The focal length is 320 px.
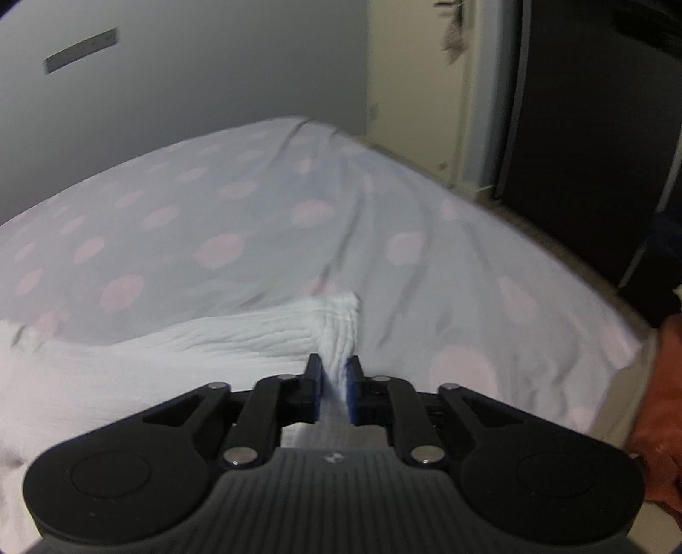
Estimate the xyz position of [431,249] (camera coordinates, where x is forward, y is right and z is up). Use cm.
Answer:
(38.0, 11.1, 4.7)

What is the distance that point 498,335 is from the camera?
0.29m

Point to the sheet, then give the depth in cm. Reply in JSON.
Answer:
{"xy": [212, 238], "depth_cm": 40.3}

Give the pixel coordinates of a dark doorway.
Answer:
(596, 127)

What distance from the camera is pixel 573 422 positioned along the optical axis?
8.05 inches

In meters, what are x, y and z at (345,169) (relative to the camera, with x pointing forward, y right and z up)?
(0.550, 0.006, 0.213)

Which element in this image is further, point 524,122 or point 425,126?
point 425,126

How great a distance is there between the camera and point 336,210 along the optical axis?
445 millimetres

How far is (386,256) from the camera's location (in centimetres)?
37.2

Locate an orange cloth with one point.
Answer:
(661, 405)

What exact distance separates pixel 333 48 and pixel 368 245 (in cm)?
159.2

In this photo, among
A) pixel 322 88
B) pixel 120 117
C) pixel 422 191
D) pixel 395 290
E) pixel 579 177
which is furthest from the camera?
pixel 322 88

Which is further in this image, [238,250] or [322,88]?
[322,88]

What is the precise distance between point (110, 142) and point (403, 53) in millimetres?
1482

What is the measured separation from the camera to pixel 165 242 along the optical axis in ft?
1.31

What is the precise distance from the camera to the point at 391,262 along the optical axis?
363 mm

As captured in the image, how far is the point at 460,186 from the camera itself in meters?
1.31

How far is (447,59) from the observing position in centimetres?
101.9

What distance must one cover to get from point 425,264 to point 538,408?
204mm

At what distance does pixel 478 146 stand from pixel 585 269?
0.66 metres
